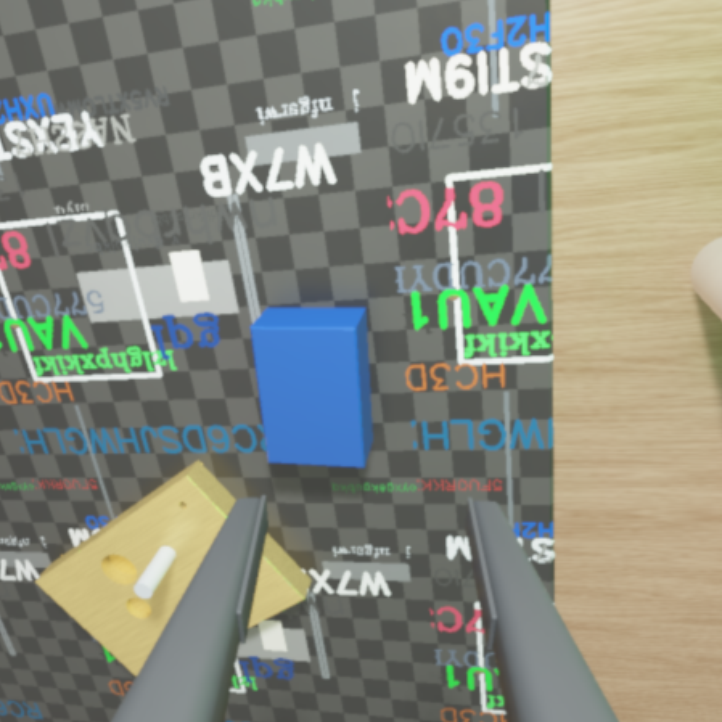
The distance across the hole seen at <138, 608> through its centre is 1.6 cm.
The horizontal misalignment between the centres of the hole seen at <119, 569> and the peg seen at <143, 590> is 3.6 cm.
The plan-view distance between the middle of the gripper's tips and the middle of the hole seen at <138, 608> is 23.8 cm.
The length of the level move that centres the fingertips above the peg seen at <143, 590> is 19.0 cm.
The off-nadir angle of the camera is 26 deg.
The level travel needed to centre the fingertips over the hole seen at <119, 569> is 22.4 cm.
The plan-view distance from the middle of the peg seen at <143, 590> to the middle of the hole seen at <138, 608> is 5.0 cm.
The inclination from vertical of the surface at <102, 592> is 90 deg.
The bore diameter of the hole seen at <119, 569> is 2.2 cm.
